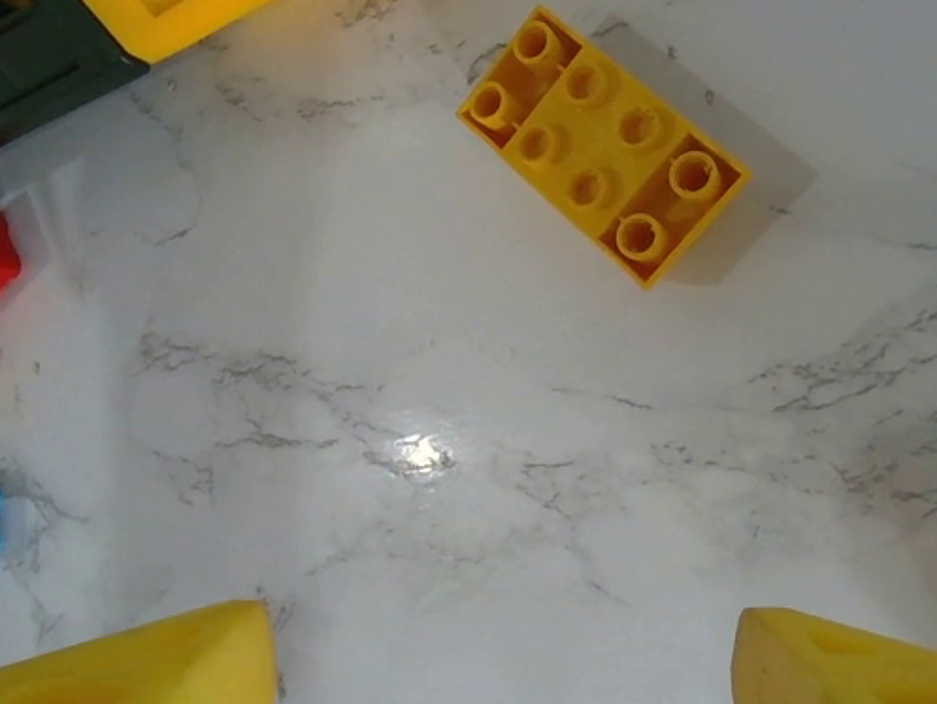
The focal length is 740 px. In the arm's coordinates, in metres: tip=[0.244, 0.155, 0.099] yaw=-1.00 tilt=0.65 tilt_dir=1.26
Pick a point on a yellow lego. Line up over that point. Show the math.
Yellow lego: at (640, 180)
Going straight down, the gripper lands at: (671, 532)
Offset right in the image ~ -0.001 m
Offset up in the image ~ 0.077 m
Image right, in the arm's axes = (cos(yaw), sin(yaw)) = (cos(-1.00), sin(-1.00)) = (0.540, -0.841)
Image up, in the arm's axes = (-sin(yaw), cos(yaw)) = (0.841, 0.540)
Move = offset right * image right + offset up * image up = -0.001 * (0.540, -0.841) + 0.077 * (0.841, 0.540) = (0.064, 0.042) m
Goal = tip + move = (0.244, 0.155) + (0.064, 0.042) = (0.308, 0.197) m
Distance to move = sqrt(0.064**2 + 0.042**2) = 0.077 m
Already lined up (within 0.02 m)? 0.077 >= 0.02, so no
